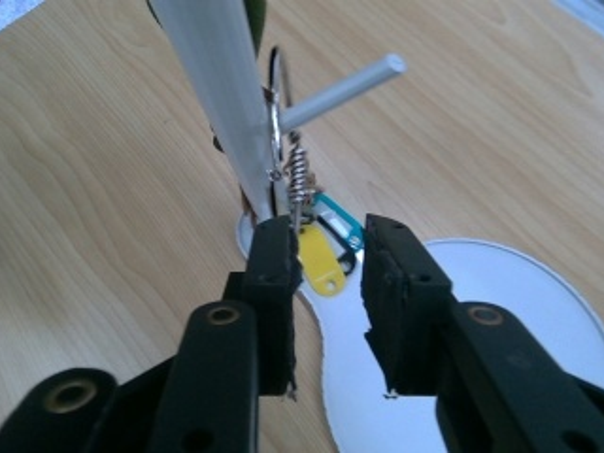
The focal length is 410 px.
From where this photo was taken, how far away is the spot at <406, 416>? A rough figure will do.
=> 0.23 meters
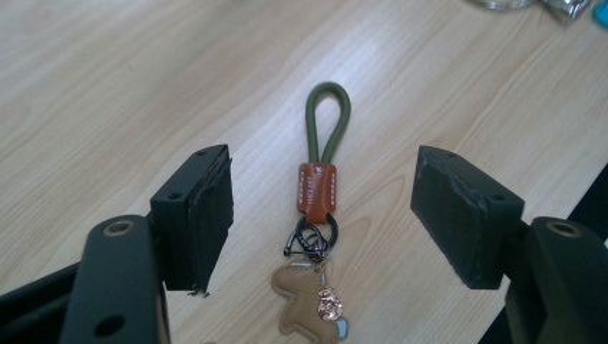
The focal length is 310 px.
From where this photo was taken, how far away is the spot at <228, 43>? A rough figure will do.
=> 0.25 meters
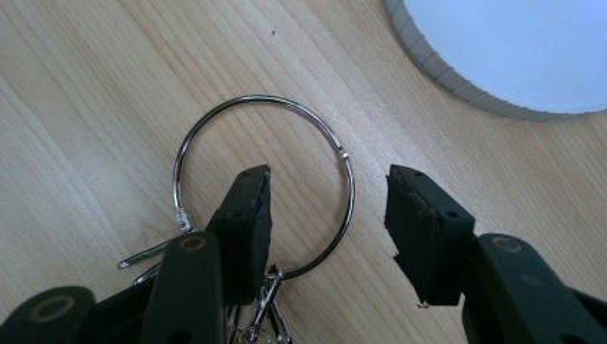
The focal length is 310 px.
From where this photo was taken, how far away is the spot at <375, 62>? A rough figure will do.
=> 0.16 meters
